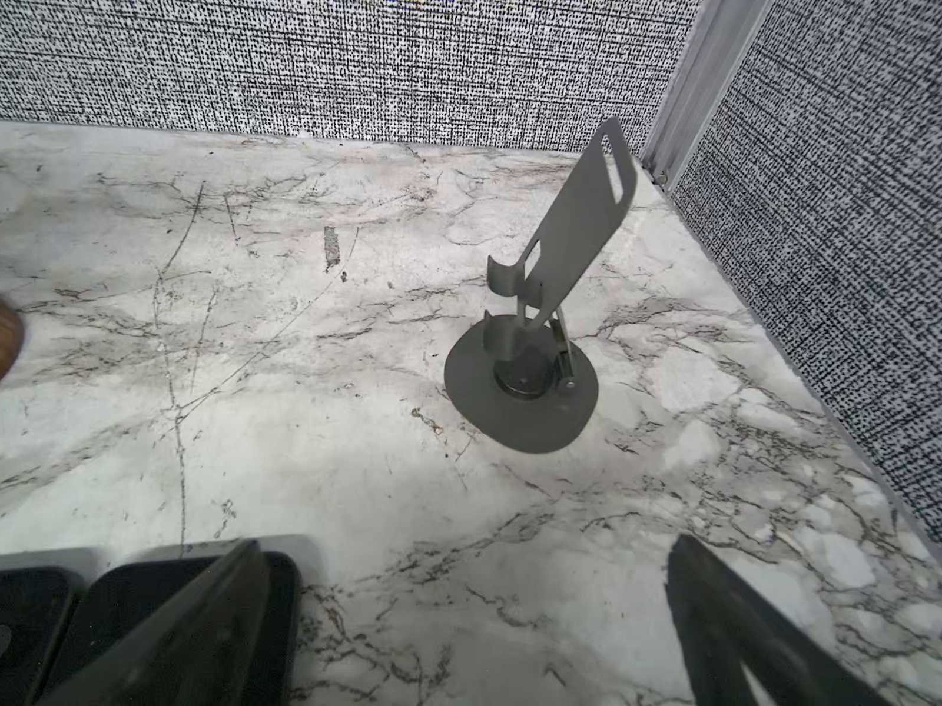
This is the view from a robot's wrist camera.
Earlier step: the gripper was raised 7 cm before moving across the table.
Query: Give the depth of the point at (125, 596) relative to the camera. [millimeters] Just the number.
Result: 135
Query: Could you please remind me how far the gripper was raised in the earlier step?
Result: 7 cm
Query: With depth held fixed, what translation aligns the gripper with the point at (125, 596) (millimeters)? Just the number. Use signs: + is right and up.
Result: (-113, -48)
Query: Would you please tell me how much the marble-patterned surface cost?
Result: I can't tell from the photo.
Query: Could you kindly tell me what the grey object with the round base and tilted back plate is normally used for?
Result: Propping up a device
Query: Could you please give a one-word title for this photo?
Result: Stand
